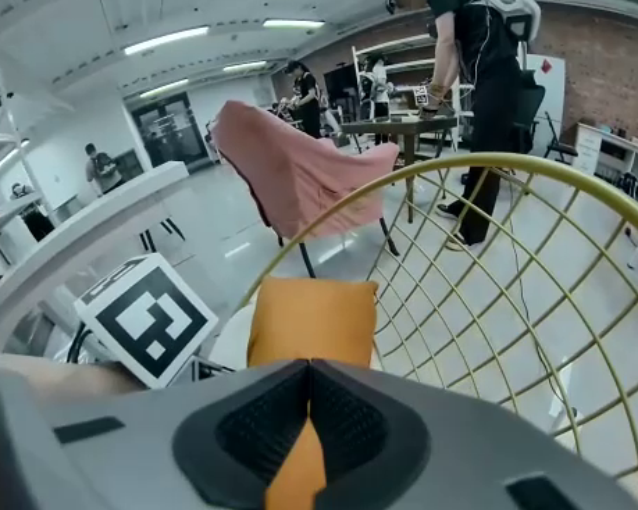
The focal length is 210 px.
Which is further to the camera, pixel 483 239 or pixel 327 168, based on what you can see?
pixel 483 239

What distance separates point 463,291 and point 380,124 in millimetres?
1015

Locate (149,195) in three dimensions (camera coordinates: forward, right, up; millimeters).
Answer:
(258, -253, 91)

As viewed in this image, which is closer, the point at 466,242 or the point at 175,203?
the point at 175,203

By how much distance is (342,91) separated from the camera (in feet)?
12.808

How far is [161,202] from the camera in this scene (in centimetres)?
28.0

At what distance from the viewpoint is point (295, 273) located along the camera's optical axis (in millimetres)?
1180

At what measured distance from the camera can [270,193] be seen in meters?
0.806

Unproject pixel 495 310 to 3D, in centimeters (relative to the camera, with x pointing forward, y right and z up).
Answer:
(73.3, 76.1, -23.5)

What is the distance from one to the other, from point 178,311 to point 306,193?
0.682 meters

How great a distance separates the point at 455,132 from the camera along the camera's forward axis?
8.918 feet

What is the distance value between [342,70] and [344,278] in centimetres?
474.3

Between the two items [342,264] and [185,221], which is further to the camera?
[342,264]

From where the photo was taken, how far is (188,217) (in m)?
0.316

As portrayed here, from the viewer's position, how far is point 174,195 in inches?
11.32

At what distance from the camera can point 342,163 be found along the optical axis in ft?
2.335

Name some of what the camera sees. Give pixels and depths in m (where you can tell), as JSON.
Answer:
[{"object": "cushion", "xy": [312, 321]}, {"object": "pink cloth", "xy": [303, 174], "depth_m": 0.693}, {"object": "person", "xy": [474, 35]}]

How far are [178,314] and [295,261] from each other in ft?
3.762
